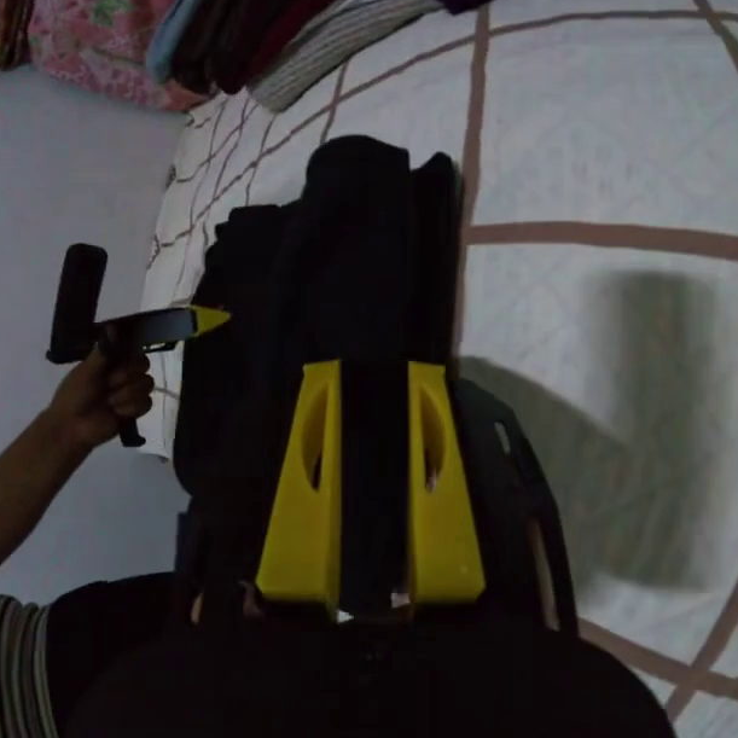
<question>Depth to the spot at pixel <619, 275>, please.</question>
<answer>Roughly 14.8 cm.</answer>
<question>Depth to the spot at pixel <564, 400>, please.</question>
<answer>Roughly 16.7 cm.</answer>
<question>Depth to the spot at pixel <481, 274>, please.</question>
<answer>Roughly 21.0 cm.</answer>
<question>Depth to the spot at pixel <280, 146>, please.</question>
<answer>Roughly 45.7 cm.</answer>
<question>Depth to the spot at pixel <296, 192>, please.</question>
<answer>Roughly 39.7 cm.</answer>
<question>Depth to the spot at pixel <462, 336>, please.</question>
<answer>Roughly 21.9 cm.</answer>
